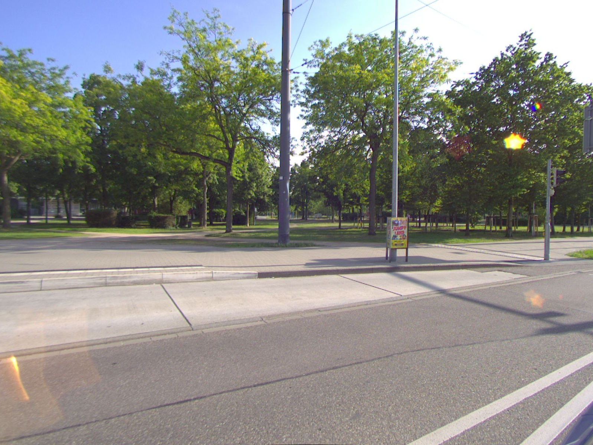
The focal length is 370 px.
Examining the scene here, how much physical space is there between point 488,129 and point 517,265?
13313 mm

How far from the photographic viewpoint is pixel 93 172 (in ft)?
124

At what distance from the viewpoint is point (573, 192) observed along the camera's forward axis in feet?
80.6

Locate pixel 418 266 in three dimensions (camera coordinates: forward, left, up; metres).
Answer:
(9.84, -3.32, -1.14)

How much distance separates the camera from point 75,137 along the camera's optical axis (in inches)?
1181

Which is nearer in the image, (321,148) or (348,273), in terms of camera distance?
(348,273)

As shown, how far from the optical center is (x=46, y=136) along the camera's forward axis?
92.5ft

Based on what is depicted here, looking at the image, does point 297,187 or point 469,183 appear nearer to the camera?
point 469,183

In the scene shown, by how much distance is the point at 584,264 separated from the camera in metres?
11.6

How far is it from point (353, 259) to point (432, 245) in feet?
22.6

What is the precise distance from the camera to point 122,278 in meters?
7.25

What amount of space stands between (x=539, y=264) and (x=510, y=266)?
141 cm

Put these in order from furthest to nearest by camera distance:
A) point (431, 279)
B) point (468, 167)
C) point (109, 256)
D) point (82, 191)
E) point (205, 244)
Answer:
point (82, 191) → point (468, 167) → point (205, 244) → point (109, 256) → point (431, 279)

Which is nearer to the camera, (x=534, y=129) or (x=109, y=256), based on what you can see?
(x=109, y=256)

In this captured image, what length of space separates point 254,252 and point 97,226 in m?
28.0

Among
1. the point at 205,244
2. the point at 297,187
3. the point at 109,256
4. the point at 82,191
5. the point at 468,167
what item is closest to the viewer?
the point at 109,256

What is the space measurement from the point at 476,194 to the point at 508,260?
10.7 metres

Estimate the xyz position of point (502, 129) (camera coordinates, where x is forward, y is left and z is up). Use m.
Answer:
(21.35, -12.22, 5.32)

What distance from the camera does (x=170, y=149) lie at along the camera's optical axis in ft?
82.0

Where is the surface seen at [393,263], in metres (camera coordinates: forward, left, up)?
(9.80, -2.60, -1.07)

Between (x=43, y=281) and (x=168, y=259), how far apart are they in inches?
126

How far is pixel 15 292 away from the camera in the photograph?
251 inches

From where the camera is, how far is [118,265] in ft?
28.1
